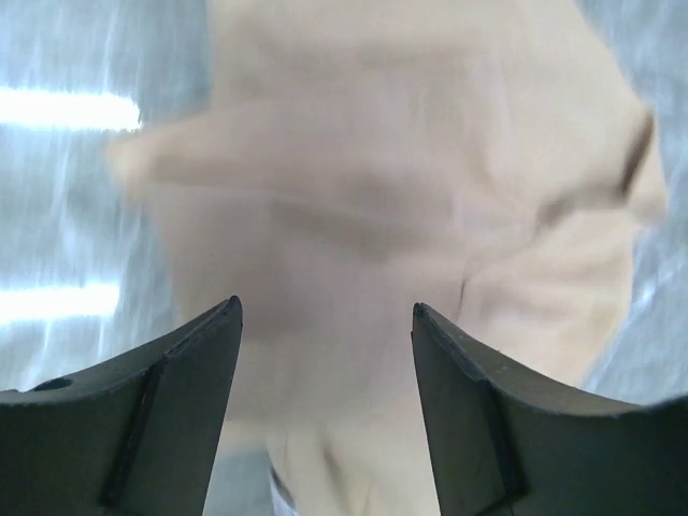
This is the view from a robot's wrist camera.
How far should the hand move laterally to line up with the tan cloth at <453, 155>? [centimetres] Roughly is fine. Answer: right: 6 cm
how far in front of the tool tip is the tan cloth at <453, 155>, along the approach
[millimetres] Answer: 95 mm
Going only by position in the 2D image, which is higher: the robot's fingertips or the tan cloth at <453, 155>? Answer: the tan cloth at <453, 155>
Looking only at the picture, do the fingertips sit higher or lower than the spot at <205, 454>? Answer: higher
